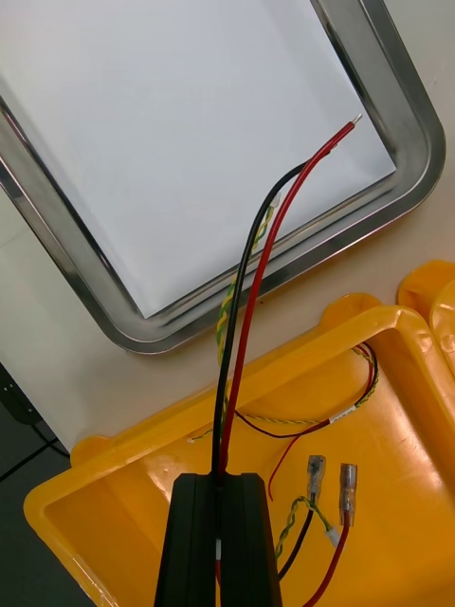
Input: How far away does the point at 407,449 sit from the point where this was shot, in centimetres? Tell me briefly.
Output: Roughly 31.0 centimeters from the viewpoint.
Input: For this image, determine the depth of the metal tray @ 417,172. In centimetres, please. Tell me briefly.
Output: Estimated at 23.6 centimeters.
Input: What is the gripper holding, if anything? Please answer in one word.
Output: Wires
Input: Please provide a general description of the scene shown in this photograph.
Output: A black gripper holds a bundle of red, black, and green-and-yellow wires above a pale surface. A metal tray with a white interior lies at the top of the view, and an orange bin containing further wires lies below it.
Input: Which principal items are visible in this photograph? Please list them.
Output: Gripper, wires, metal tray, orange bin
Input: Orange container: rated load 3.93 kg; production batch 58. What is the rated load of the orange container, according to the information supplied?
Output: 3.93 kg
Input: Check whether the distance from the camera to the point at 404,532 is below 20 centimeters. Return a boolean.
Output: False
